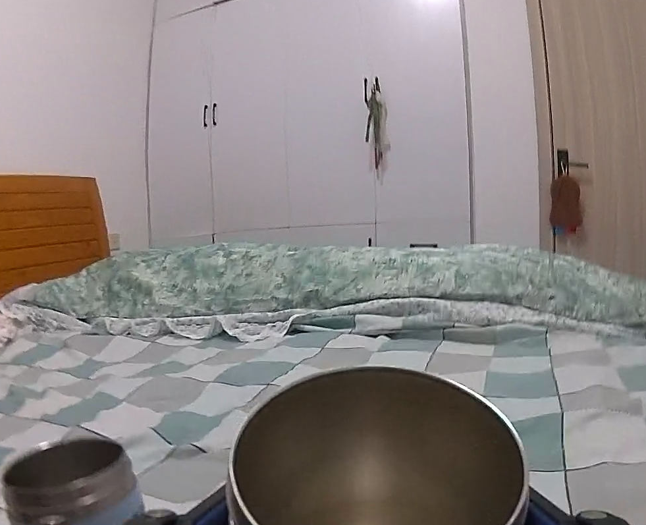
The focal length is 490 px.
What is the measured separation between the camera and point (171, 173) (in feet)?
8.434

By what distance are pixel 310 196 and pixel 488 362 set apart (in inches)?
66.28

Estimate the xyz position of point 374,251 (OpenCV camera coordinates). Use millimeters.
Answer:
(119, -25, 1149)

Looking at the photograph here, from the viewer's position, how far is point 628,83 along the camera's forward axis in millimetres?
1811

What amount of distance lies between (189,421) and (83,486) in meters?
0.377

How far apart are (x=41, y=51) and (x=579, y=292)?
7.632 ft

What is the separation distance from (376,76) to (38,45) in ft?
5.212

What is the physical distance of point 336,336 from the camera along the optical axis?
0.925 m

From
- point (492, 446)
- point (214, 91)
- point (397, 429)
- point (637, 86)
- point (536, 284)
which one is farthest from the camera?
point (214, 91)

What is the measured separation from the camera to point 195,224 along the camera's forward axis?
2.531 m

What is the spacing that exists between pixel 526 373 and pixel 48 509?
627 mm

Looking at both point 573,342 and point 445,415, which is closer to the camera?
point 445,415

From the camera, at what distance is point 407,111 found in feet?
7.042

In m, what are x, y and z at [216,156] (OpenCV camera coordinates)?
(-0.552, -0.562, 2.468)

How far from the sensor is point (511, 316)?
0.881 m

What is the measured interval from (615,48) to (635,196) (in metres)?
0.716

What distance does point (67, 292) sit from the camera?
53.44 inches

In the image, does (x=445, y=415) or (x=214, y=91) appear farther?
(x=214, y=91)

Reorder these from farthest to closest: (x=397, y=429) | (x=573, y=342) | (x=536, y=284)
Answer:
(x=536, y=284)
(x=573, y=342)
(x=397, y=429)

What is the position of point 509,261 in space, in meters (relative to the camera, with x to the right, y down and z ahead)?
(0.401, -0.012, 1.015)

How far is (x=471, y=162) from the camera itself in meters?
2.073

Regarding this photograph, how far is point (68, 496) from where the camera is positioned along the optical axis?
189 mm

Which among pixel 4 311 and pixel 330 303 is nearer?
pixel 330 303
